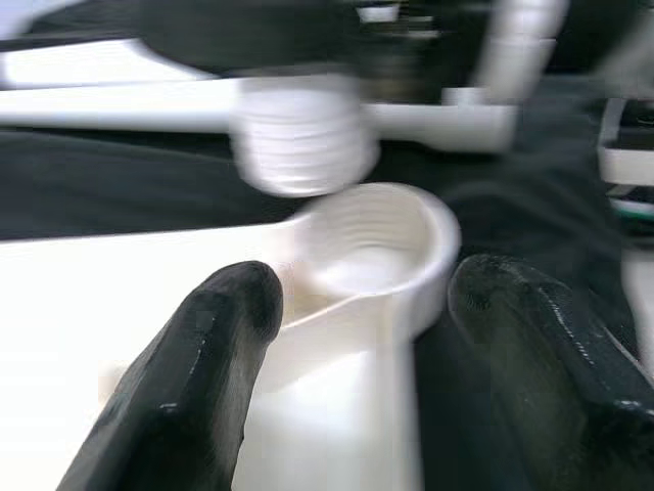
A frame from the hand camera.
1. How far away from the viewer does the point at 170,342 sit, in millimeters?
It's about 64 millimeters away.
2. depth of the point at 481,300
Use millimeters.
Looks like 89 millimeters.
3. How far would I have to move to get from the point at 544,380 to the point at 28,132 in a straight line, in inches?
~13.9 inches
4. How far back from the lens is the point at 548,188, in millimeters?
Approximately 199 millimeters.
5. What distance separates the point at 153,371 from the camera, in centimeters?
I'd say 6.0 centimeters.
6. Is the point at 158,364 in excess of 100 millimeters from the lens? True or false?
False.
